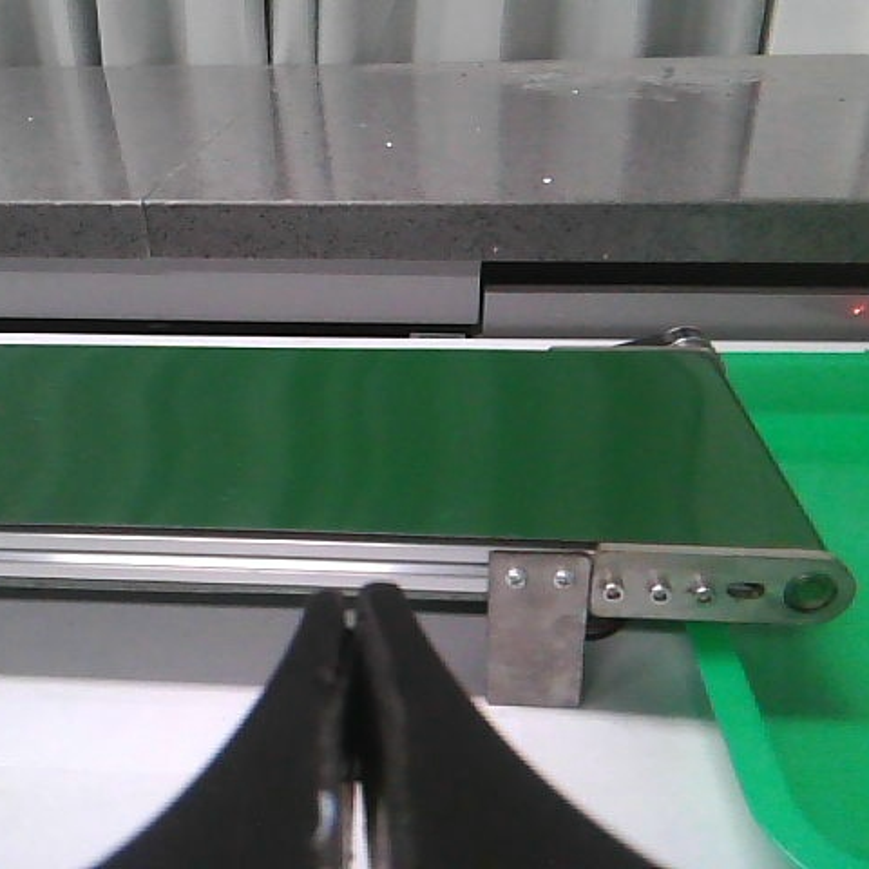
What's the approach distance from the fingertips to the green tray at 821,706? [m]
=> about 0.168m
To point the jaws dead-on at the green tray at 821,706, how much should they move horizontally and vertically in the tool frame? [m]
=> 0.165m right / 0.140m down
